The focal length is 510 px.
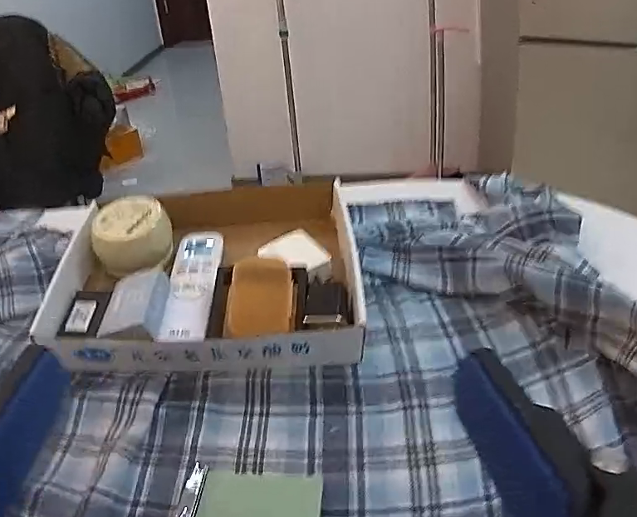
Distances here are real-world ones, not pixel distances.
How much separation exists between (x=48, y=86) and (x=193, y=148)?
43.12 inches

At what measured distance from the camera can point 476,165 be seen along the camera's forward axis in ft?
6.00

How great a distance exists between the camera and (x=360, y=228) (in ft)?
1.56

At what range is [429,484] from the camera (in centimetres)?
27.4

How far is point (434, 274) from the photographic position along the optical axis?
41.4 centimetres

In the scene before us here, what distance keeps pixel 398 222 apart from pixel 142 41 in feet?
13.07

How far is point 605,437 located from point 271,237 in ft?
1.07

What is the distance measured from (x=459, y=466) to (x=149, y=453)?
0.19 metres

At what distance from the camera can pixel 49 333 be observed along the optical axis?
348 millimetres

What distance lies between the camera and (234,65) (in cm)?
169.4

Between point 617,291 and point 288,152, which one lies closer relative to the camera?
point 617,291

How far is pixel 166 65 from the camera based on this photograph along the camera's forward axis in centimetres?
370.2

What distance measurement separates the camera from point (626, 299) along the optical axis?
30.4cm

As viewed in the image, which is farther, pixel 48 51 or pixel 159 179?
pixel 159 179

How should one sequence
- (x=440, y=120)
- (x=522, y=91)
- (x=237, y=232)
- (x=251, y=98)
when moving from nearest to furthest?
(x=237, y=232), (x=522, y=91), (x=440, y=120), (x=251, y=98)

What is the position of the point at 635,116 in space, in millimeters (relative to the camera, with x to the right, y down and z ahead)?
(916, -370, 1209)

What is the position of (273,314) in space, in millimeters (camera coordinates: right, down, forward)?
(-30, 39, 347)

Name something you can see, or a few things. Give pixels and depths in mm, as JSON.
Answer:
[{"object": "cardboard box", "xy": [211, 350], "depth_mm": 334}, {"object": "black jacket", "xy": [7, 112], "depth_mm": 1288}, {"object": "amber soap-like block", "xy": [257, 300], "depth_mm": 351}, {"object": "small metal clip", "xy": [188, 496], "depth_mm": 269}, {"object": "plaid cloth", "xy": [423, 402], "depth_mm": 322}, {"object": "white remote", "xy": [191, 285], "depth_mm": 400}]
